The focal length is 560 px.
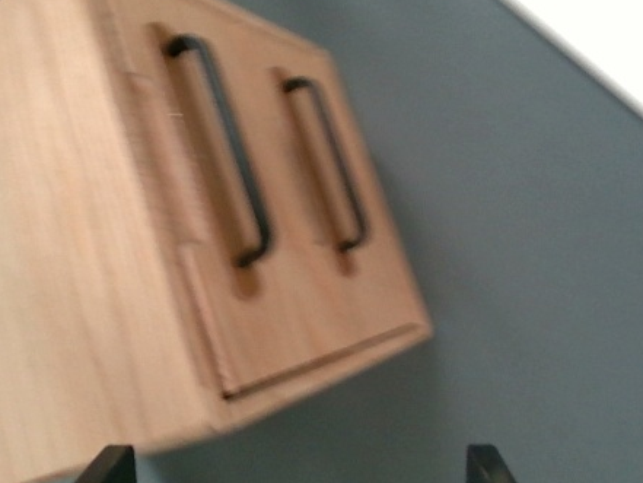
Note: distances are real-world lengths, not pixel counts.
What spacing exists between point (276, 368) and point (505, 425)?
0.304 meters

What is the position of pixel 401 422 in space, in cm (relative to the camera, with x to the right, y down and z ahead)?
(8.9, 20.1, 61.5)

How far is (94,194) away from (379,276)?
27.3 cm

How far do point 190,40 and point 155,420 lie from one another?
0.249m

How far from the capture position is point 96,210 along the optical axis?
0.354 meters

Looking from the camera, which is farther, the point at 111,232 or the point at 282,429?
the point at 282,429

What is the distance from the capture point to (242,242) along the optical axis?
37.9 centimetres

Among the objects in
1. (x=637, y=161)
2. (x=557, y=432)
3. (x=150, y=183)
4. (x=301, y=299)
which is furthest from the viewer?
(x=557, y=432)

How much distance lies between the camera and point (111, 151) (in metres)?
0.344

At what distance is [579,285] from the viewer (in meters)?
0.511

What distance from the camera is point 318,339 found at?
0.413 meters

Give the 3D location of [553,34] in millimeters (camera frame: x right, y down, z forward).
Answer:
(211, -188, 512)

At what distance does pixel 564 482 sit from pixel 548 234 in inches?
9.41

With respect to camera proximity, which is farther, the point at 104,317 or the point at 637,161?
the point at 637,161

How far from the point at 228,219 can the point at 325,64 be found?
30.2cm

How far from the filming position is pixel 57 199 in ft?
1.231

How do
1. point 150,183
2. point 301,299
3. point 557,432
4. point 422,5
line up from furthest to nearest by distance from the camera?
point 422,5 > point 557,432 > point 301,299 > point 150,183

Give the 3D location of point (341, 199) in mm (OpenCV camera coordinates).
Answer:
(19, -39, 523)

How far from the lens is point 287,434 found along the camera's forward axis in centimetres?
70.2

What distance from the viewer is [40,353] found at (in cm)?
39.6

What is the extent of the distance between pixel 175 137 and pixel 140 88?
3.8cm

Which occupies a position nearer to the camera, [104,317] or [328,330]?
[104,317]

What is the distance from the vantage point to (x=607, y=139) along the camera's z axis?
494mm
